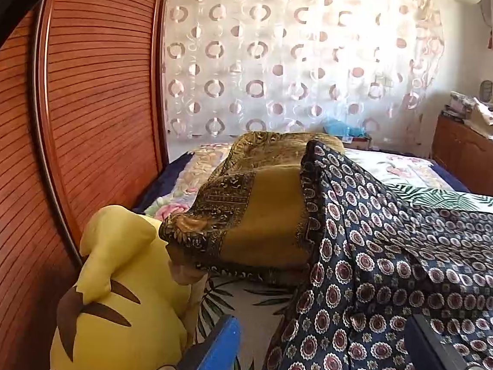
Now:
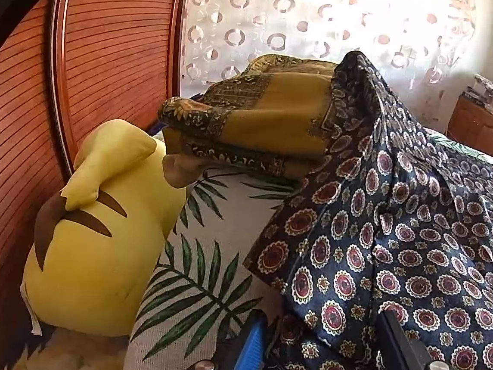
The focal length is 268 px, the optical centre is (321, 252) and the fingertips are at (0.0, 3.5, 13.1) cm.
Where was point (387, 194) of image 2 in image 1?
[352, 299]
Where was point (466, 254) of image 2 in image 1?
[435, 329]
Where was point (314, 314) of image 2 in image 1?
out of view
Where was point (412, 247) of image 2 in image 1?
[383, 339]
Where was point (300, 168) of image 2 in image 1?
[292, 276]
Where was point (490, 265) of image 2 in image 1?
[456, 338]
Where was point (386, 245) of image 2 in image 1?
[360, 340]
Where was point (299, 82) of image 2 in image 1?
[278, 179]
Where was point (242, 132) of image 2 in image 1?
[237, 252]
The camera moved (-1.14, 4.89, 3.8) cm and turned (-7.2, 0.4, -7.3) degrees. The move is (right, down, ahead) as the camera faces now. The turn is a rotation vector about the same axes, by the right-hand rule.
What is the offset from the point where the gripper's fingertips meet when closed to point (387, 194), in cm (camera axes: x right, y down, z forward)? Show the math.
In image 1: (352, 299)
Lens distortion: small
Without the rotation = (352, 299) rotated by (7.2, -0.4, 7.3) degrees = (346, 268)
Parallax in y = 268 − 194 = 74 px
Pixels from centre = 268 − 252 = 16 px
Depth = (focal length × move down − pixels from centre × move ahead) ÷ parallax = (268 × 4.89 − 16 × 3.8) ÷ 74 = (1310.52 − 60.8) ÷ 74 = 1249.72 ÷ 74 = 16.9 cm
Right of the camera ≈ 4.3 cm
Down from the camera ≈ -3.8 cm
From the fingertips = (right, down, depth) − fingertips = (4.3, -3.8, 16.9) − (0.0, 3.5, 13.1) = (4.3, -7.3, 3.8) cm
If I closed now, would that point be between the fingertips? no
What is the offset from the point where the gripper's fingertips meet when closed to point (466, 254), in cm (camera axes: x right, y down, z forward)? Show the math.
In image 1: (435, 329)
Lens distortion: too large to triangulate
Estimated depth ≈ 17.3 cm
Right of the camera ≈ 10.5 cm
Down from the camera ≈ 0.1 cm
From the fingertips = (right, down, depth) − fingertips = (10.5, 0.1, 17.3) − (0.0, 3.5, 13.1) = (10.5, -3.4, 4.2) cm
If I closed now, would that point be between the fingertips? no
